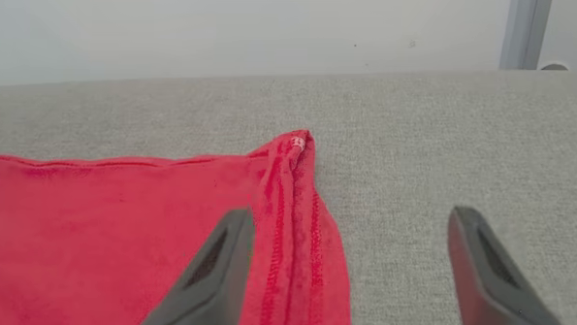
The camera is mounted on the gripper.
Question: Between the spot at pixel column 360, row 221 and the spot at pixel column 98, row 127, which is further from where the shot was taken? Return JSON.
Answer: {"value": "spot at pixel column 98, row 127"}

Question: How far is the spot at pixel column 237, row 250 from the spot at pixel column 93, row 249, in cm? Return JSON.
Answer: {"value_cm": 15.9}

Question: How far is the spot at pixel column 373, row 301 from me, looking through this camera, in cm? Return JSON.
Answer: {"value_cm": 19.4}

Question: Tell which is farther away: the spot at pixel column 237, row 250 or the spot at pixel column 356, row 263. Return JSON.
Answer: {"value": "spot at pixel column 356, row 263"}

Question: how far apart the spot at pixel column 360, row 221 and the spot at pixel column 98, row 127
(in cm) Return JSON.
Answer: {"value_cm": 20.3}

Question: distance from the spot at pixel column 439, row 175 to the spot at pixel column 356, row 263, in cm? Return JSON.
Answer: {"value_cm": 8.1}

Question: Is the spot at pixel column 439, row 175 nearer than 12 cm to the camera or not? Return JSON.
Answer: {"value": false}

